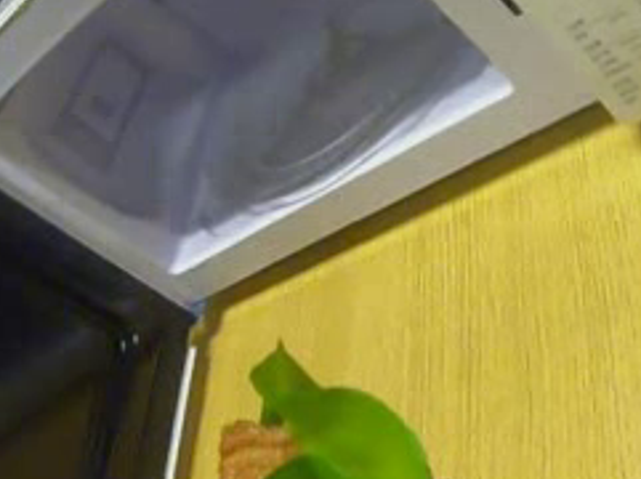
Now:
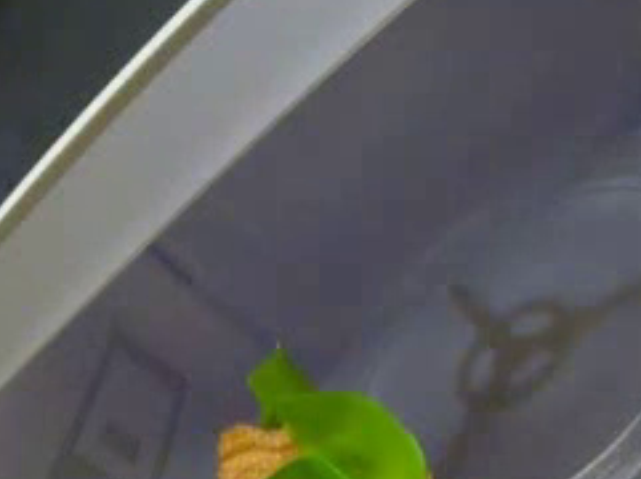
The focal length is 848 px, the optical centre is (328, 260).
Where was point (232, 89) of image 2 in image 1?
out of view
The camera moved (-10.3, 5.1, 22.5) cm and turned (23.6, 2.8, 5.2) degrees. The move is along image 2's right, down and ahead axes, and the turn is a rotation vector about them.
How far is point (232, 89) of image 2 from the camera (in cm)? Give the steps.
Same point in image 1: out of view, so can't triangulate
Depth by eye ~ 16.2 cm
